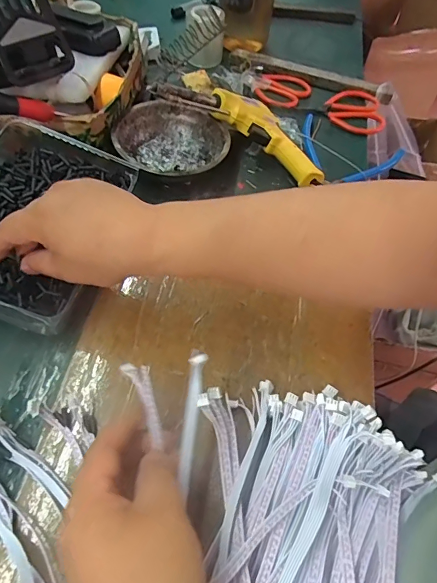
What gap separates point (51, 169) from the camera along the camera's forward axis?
1.318 ft

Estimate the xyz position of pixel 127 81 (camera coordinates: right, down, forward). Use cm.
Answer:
(-10.5, -24.0, 48.0)

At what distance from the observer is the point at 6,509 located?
0.289 m

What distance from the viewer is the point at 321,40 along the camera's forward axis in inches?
26.11

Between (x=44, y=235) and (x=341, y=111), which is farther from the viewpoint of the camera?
(x=341, y=111)

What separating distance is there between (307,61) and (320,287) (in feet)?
1.524

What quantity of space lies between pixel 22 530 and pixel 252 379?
0.199m

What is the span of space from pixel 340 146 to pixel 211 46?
24.3 centimetres

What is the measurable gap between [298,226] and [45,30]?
1.032 ft

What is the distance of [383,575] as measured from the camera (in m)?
0.264

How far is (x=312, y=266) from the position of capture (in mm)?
301

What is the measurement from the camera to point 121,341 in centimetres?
37.3

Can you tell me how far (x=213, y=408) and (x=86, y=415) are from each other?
0.357ft

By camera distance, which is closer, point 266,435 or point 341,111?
point 266,435

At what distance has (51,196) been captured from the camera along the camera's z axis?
296mm

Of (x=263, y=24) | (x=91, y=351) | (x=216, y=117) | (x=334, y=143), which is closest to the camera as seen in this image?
(x=91, y=351)

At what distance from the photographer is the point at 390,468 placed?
29.7 centimetres

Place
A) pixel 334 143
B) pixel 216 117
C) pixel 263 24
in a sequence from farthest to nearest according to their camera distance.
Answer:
pixel 263 24 > pixel 334 143 > pixel 216 117

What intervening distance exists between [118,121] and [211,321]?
9.94 inches

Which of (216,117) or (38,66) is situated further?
(216,117)

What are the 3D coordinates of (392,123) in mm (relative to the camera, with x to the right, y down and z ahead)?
(248, -239, 595)

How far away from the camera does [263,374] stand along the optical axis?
0.364 meters

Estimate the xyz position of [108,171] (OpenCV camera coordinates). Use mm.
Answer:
(-108, -117, 409)
